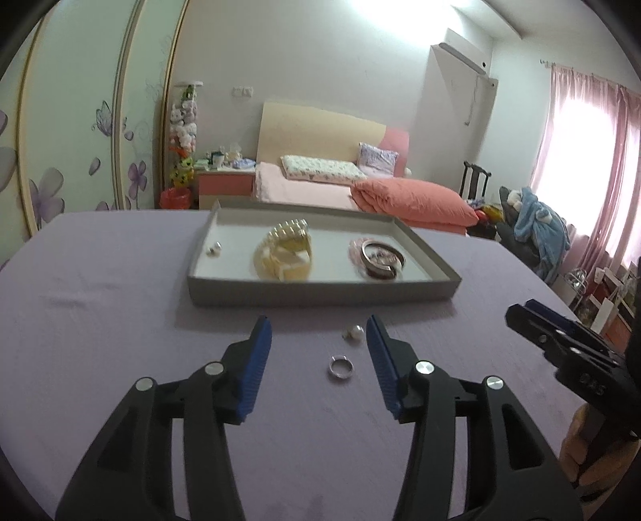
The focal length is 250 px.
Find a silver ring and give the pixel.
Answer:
(339,367)

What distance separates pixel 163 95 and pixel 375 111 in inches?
75.68

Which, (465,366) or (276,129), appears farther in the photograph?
(276,129)

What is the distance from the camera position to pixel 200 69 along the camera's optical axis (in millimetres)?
1398

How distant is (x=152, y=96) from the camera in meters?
1.177

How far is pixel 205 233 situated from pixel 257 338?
0.231 metres

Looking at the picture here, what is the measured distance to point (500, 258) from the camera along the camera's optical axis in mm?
494

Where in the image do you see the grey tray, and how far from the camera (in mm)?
[321,295], 240 mm

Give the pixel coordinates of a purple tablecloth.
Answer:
(100, 321)

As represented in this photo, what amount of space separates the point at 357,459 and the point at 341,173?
185.3 centimetres

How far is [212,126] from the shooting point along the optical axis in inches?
67.83

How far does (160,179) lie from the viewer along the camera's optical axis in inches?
68.40

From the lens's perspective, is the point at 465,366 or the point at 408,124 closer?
the point at 465,366

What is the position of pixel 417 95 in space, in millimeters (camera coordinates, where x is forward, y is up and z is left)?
(1971, 1720, -1009)

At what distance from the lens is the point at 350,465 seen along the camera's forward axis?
12.1 centimetres

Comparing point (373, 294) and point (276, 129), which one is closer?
point (373, 294)

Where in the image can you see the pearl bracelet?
[287, 250]

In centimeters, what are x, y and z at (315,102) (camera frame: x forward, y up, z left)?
(184.7, 139.9, 3.9)

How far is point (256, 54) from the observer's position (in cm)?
146.3

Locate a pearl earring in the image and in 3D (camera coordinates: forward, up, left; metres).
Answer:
(355, 332), at (0.221, -0.065, -0.033)

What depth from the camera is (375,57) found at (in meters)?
1.678

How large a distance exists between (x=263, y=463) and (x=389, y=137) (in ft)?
8.233
